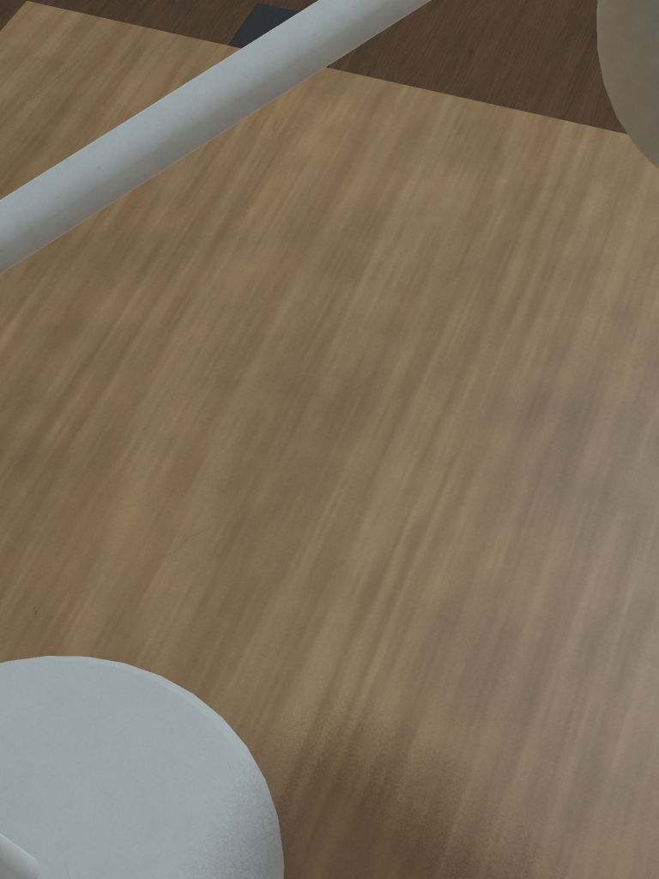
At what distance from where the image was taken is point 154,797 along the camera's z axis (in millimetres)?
476

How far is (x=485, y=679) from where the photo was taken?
523 mm

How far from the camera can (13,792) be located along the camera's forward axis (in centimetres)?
47.7

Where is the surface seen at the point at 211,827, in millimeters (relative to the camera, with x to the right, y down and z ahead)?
(-38, 125, 469)

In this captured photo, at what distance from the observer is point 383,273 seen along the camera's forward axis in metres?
0.656

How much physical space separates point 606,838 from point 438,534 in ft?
0.440

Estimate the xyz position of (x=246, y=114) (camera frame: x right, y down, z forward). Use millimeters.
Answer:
(-17, -65, 291)

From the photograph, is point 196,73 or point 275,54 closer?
point 275,54

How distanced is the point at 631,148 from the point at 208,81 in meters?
0.461

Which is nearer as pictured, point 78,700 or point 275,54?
point 275,54

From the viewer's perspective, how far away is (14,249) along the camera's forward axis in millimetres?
279

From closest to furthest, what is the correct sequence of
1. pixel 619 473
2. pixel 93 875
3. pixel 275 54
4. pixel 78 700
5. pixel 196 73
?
1. pixel 275 54
2. pixel 93 875
3. pixel 78 700
4. pixel 619 473
5. pixel 196 73

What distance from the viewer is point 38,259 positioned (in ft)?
2.176

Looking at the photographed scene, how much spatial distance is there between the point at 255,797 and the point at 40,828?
70mm

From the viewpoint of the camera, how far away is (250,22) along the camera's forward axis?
170.5cm

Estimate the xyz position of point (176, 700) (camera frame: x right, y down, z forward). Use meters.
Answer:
(-0.052, 0.089, 0.498)

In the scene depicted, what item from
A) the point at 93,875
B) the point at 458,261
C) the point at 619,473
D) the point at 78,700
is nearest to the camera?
the point at 93,875

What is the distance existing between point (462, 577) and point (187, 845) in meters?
0.150

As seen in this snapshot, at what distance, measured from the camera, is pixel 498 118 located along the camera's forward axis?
0.725m

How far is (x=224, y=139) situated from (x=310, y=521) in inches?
9.32

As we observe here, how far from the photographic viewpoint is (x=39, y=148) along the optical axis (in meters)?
0.713

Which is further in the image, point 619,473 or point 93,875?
point 619,473
